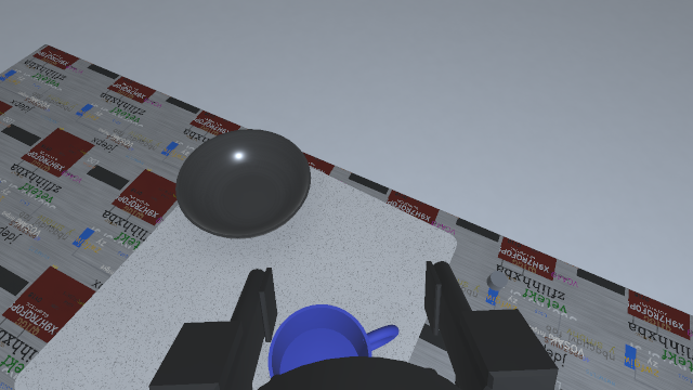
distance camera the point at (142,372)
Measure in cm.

37.9cm

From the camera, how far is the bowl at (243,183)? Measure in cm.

50.1cm

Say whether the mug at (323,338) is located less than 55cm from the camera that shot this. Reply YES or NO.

YES

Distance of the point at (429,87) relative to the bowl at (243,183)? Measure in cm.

132.7cm

